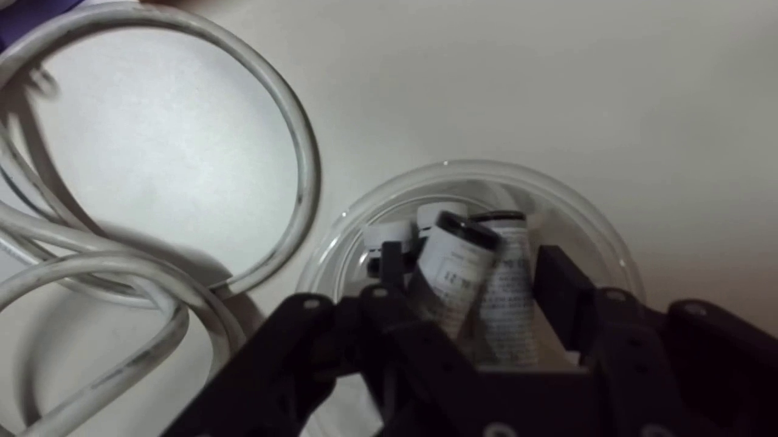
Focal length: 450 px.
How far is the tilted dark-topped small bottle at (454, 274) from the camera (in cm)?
16.1
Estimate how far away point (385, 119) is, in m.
0.209
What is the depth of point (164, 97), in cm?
20.4
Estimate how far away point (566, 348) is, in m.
0.140
